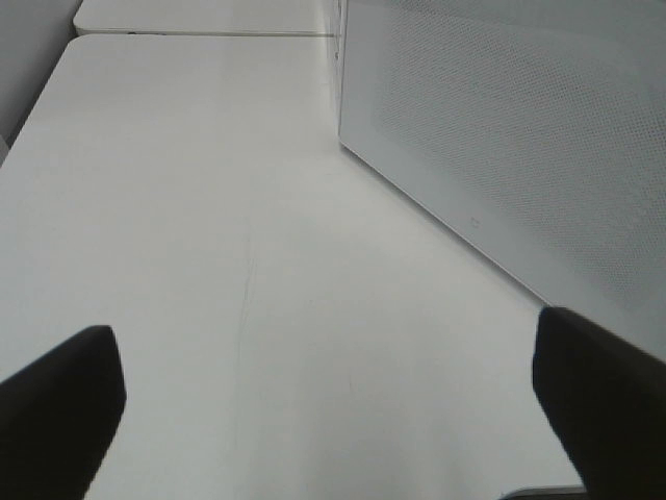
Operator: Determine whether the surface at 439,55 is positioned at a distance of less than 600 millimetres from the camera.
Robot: Yes
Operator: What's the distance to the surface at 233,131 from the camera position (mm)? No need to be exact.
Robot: 553 millimetres
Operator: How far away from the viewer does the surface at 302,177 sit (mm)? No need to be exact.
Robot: 510 millimetres
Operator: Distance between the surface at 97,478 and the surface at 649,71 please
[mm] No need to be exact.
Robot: 396 millimetres
